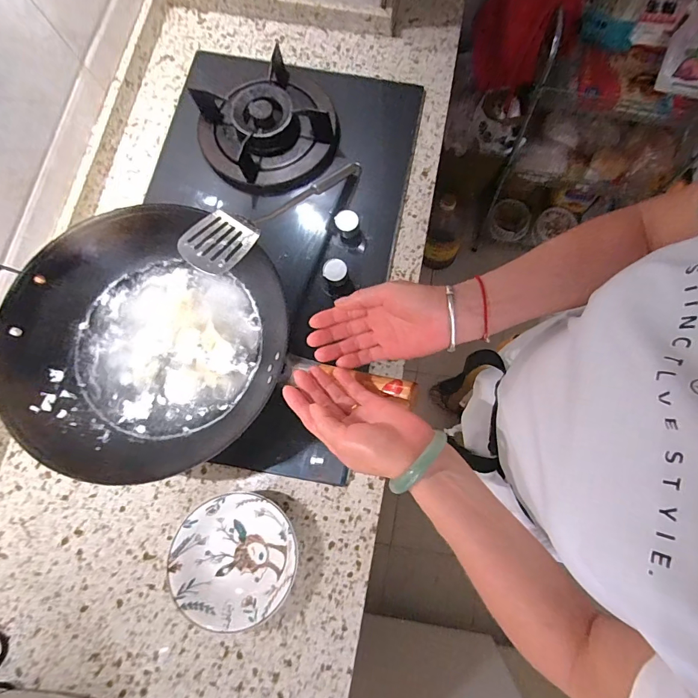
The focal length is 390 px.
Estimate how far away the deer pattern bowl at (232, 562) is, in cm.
55.8
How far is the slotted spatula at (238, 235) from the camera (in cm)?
59.7
